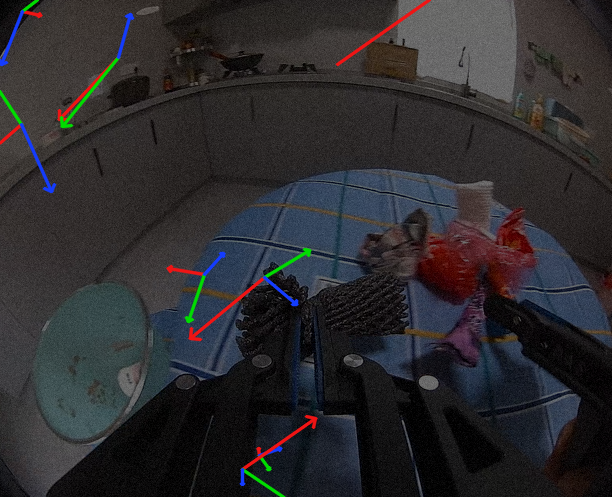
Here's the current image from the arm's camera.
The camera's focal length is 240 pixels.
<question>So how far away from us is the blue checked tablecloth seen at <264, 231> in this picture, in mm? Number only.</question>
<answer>290</answer>
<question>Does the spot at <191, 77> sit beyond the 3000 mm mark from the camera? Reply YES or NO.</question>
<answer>NO</answer>
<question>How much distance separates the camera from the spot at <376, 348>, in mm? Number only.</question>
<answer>185</answer>
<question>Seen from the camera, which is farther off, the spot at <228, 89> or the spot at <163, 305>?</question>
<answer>spot at <228, 89></answer>
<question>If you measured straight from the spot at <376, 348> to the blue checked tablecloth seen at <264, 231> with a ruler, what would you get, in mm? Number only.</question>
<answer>182</answer>
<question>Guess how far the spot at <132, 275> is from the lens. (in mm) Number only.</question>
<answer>1047</answer>
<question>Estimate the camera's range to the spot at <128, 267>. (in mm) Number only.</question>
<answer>1090</answer>
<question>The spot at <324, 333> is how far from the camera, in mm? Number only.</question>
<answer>92</answer>
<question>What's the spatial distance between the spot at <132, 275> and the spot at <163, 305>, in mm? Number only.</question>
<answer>328</answer>
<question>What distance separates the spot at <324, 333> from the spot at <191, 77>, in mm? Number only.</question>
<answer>2337</answer>
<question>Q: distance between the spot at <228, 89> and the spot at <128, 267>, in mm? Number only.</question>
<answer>1213</answer>
